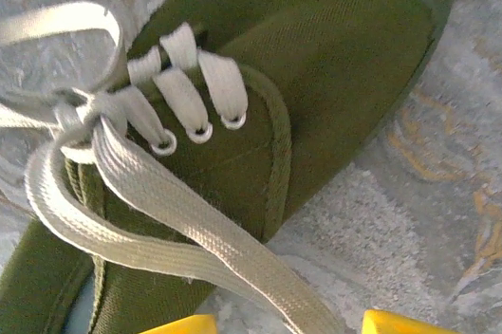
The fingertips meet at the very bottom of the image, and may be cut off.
To bring the fingertips to the olive-green shoe located at 317,47, the gripper must move 9 mm to the right, 62 mm up and 60 mm forward.
